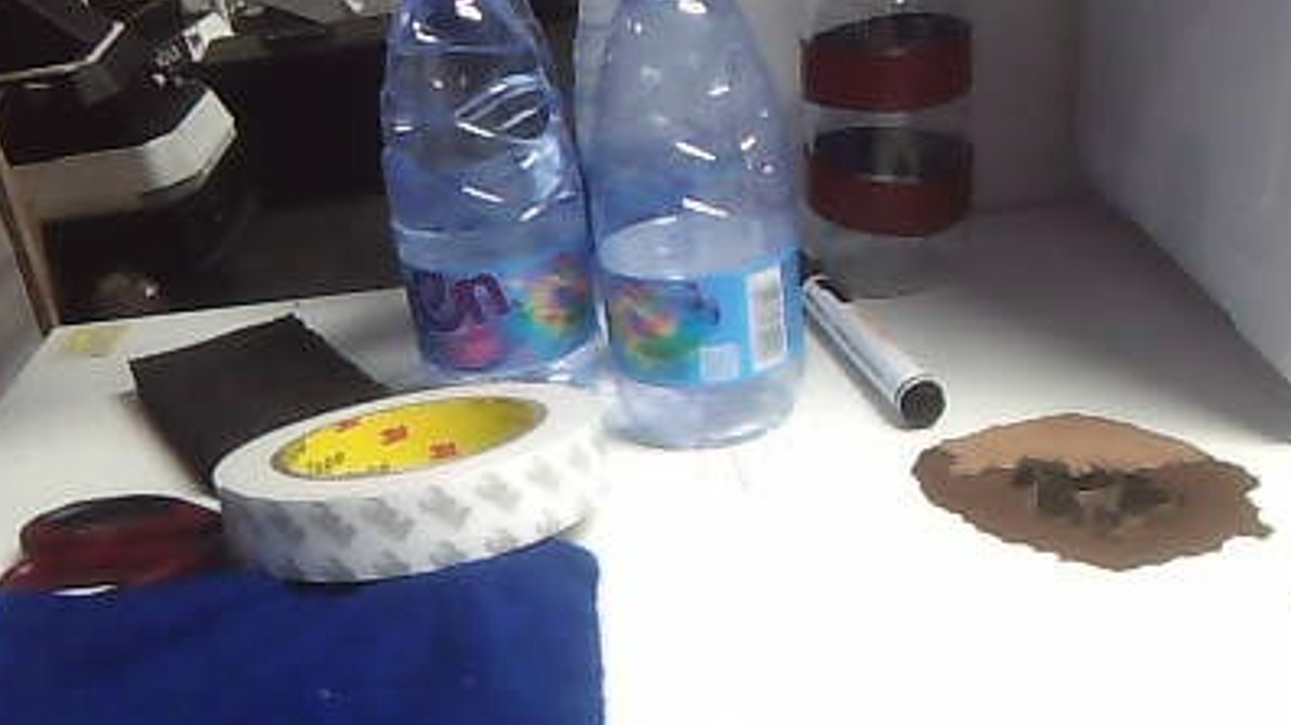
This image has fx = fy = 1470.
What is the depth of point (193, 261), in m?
2.918
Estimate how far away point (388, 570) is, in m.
0.411
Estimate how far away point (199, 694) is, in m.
0.377
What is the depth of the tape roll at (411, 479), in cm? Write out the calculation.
Physical size ≈ 11.3 cm
Edges: (224, 526), (602, 442)
Size in pixels = √((602 - 224)² + (526 - 442)²) = 387 px
Depth = focal length × physical size / size in pixels = 1470 × 11.3 / 387 = 42.9 cm
